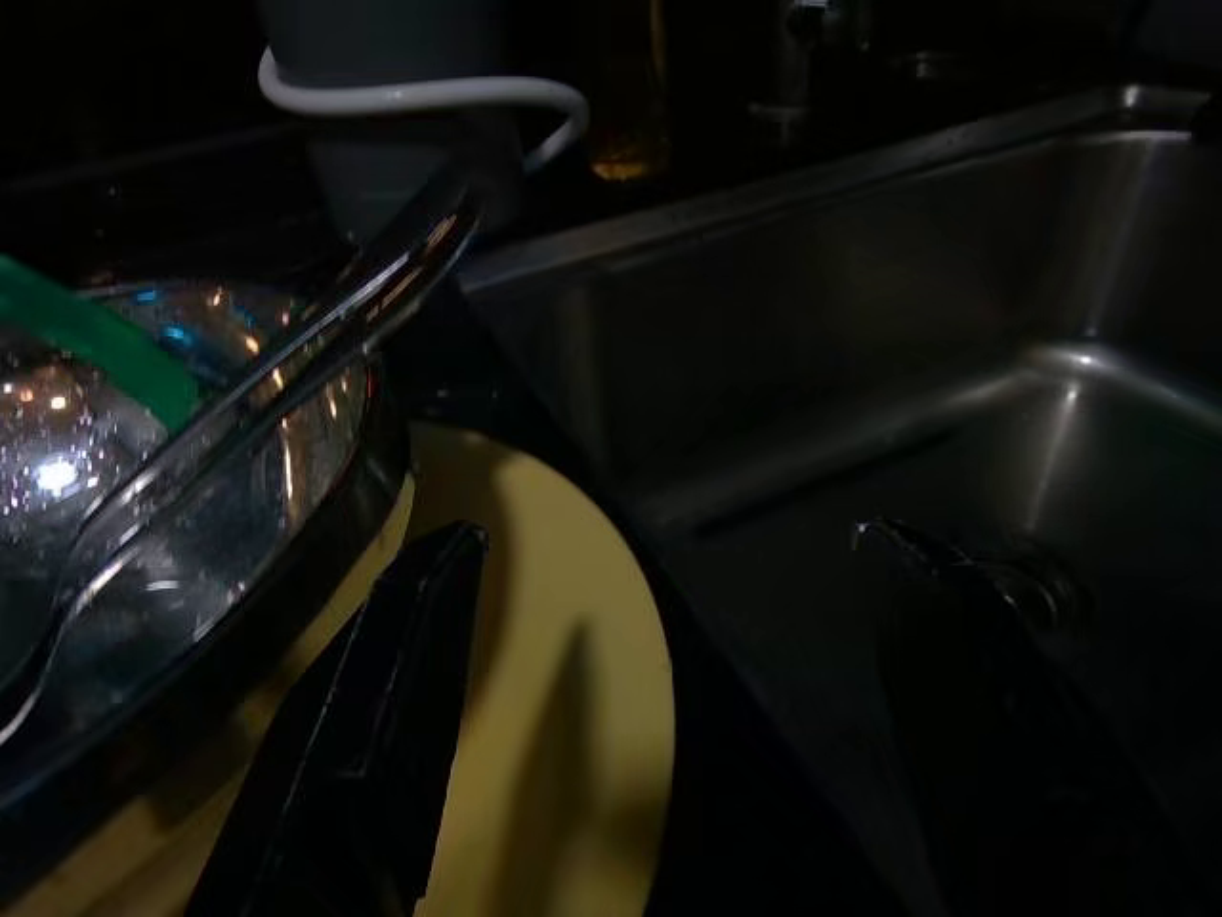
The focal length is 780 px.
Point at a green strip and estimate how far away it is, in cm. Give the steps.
Location: (79, 325)
Opposite edges: (81, 358), (111, 312)
Size in pixels = sqrt((111 - 81)^2 + (358 - 312)^2) = 55 px
Real size ≈ 1.4 cm
Depth = focal length * real size / size in pixels = 780 * 1.4 / 55 = 19.9 cm
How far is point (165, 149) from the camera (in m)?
0.427
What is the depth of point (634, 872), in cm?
12.8
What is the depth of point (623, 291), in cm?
44.0
